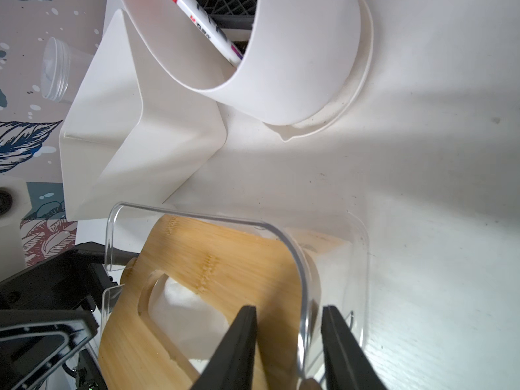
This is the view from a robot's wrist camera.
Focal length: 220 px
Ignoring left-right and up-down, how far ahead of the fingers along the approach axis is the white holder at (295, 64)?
67 millimetres.
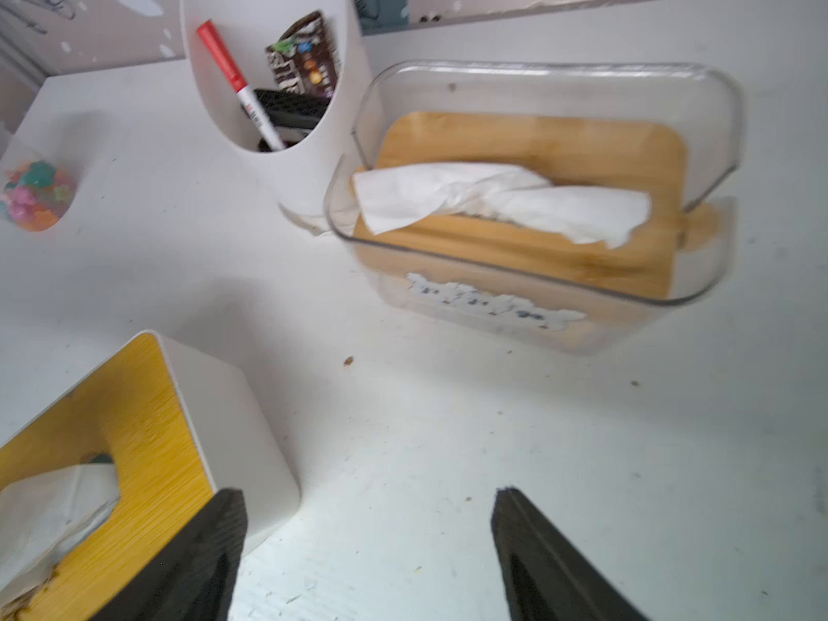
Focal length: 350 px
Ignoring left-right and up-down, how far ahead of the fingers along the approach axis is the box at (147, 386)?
97 millimetres.
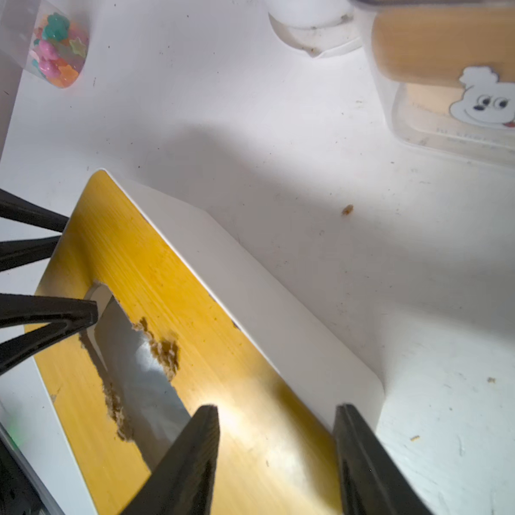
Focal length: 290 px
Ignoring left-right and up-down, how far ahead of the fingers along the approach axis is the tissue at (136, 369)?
45 millimetres.
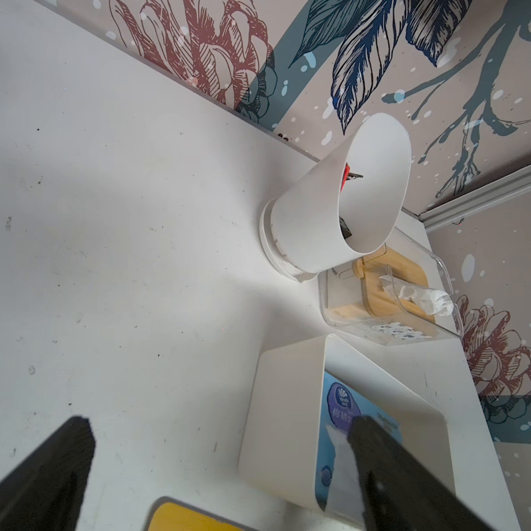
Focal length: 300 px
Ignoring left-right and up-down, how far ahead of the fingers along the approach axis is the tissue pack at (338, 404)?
137 millimetres.
